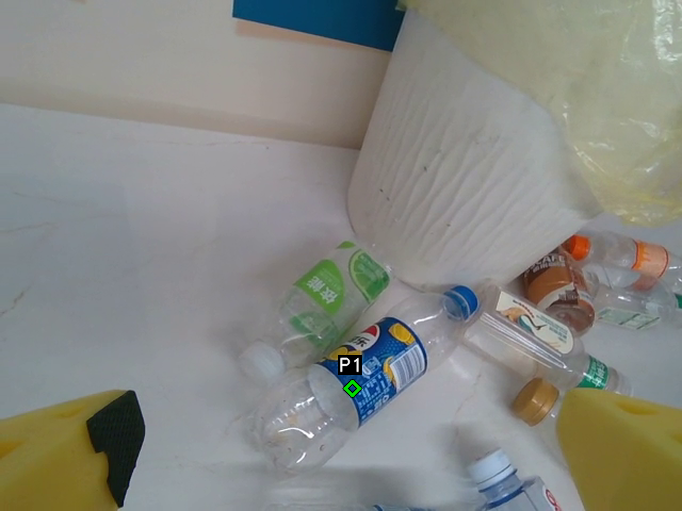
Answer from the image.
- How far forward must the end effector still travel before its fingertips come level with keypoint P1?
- 150 millimeters.
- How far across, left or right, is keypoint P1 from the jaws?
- 5 millimeters right.
